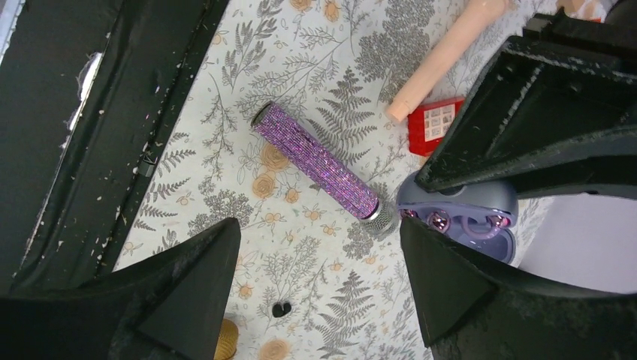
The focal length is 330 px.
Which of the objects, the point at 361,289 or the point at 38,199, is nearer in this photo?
the point at 38,199

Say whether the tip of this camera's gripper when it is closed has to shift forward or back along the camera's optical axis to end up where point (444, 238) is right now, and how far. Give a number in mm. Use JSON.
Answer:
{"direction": "back", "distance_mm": 38}

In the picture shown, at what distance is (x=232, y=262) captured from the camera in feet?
0.457

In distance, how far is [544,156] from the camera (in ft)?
0.475

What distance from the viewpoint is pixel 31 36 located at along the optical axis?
0.870 ft

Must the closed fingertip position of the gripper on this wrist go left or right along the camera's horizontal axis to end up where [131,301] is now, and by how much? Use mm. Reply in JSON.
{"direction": "left", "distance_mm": 38}

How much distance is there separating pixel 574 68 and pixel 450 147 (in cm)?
6.1

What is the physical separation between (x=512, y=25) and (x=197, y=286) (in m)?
0.573

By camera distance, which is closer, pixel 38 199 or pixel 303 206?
pixel 38 199

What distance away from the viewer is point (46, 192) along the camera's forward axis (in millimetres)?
299

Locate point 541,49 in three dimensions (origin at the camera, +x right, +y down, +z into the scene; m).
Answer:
(0.103, -0.062, 0.150)

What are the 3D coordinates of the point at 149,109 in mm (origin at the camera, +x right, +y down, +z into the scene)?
(-169, -74, 318)

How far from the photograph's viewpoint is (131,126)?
1.034 ft

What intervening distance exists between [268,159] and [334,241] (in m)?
0.156

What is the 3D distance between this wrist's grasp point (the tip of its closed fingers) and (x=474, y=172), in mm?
81

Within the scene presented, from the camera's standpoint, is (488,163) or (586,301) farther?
(488,163)

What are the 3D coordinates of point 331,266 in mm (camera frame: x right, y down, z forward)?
(14, 119, 468)

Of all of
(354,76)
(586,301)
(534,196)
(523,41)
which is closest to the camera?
(586,301)

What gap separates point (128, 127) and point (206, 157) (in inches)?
3.10

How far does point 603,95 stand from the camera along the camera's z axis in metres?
0.139

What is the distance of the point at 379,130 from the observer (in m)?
0.438

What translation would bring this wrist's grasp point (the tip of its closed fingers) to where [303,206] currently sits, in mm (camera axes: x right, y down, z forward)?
(-22, 11, 272)

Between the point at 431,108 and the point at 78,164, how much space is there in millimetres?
411

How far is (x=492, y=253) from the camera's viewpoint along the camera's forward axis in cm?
17.4

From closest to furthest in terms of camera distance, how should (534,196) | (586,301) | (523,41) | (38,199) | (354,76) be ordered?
(586,301), (523,41), (534,196), (38,199), (354,76)

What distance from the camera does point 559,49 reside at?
14.6 centimetres

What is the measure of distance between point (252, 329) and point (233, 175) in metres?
0.220
